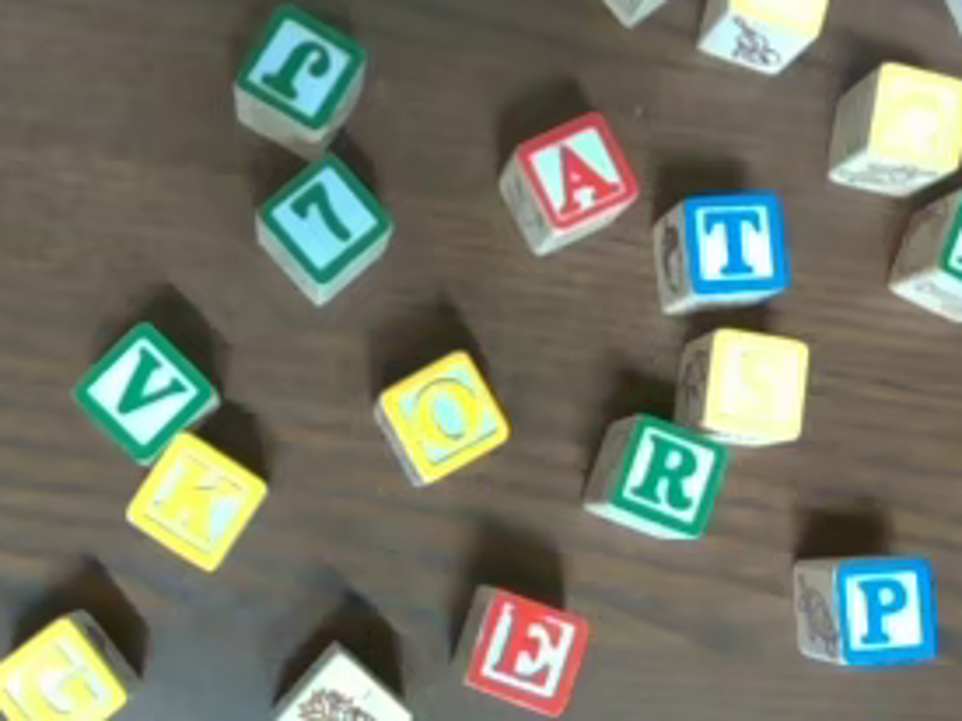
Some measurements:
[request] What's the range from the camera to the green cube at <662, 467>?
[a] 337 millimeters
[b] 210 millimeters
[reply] a
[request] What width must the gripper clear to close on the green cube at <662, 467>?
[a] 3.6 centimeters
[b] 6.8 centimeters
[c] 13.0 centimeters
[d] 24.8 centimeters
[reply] a
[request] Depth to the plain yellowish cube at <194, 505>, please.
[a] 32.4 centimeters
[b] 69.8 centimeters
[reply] a
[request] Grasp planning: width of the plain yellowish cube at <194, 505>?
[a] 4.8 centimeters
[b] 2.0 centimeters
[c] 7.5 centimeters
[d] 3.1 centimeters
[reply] d
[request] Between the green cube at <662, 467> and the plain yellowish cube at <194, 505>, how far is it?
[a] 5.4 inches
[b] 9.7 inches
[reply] a
